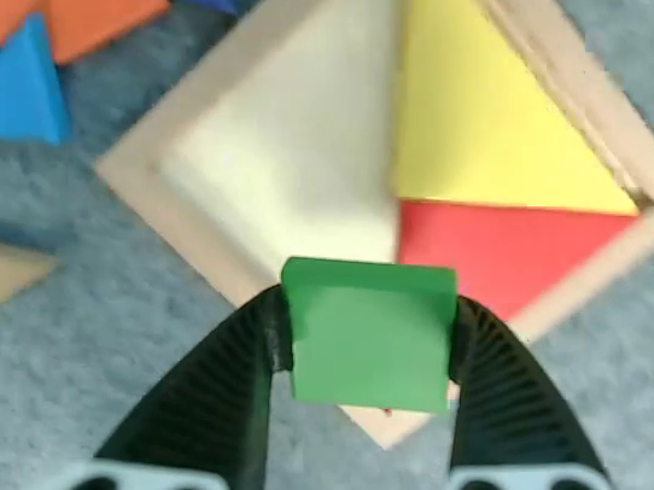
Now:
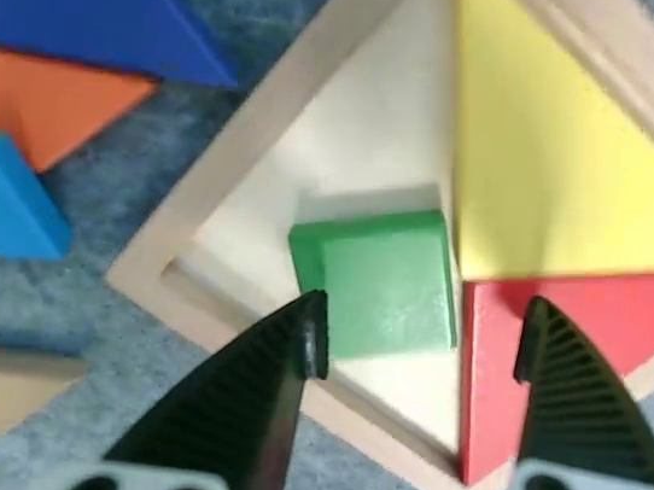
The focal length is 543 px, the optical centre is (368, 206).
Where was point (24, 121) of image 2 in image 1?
[56, 17]
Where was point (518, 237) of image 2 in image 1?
[445, 164]
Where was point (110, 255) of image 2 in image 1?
[100, 154]
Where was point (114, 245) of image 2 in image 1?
[105, 146]
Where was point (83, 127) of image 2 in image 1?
[104, 28]
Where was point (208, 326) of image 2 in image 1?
[177, 222]
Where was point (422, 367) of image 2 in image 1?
hidden
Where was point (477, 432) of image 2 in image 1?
hidden
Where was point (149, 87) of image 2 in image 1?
[164, 2]
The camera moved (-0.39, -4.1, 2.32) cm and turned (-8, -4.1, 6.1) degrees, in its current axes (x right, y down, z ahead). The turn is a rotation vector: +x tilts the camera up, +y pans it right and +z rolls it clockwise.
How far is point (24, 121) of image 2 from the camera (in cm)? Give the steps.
In image 1: (56, 17)
Lens distortion: small
With the camera's turn undone = (56, 17) rotated by (8, 4.1, -6.1) degrees = (68, -29)
Parallax in y = -29 - 121 = -150 px
Pixels from centre = -29 - 206 = -235 px
Depth = (focal length * move down - pixels from centre * move ahead) / parallax = (543 * (-4.1) - (-235) * 2.32) / (-150) = (-2226.3 - (-545.2)) / (-150) = -1681.1 / (-150) = 11.2 cm
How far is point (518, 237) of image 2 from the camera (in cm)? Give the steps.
In image 1: (445, 164)
Lens distortion: small
With the camera's turn undone = (445, 164) rotated by (8, 4.1, -6.1) degrees = (478, 75)
Parallax in y = 75 - 237 = -162 px
Pixels from centre = 75 - 206 = -131 px
Depth = (focal length * move down - pixels from centre * move ahead) / parallax = (543 * (-4.1) - (-131) * 2.32) / (-162) = (-2226.3 - (-303.92)) / (-162) = -1922.38 / (-162) = 11.9 cm
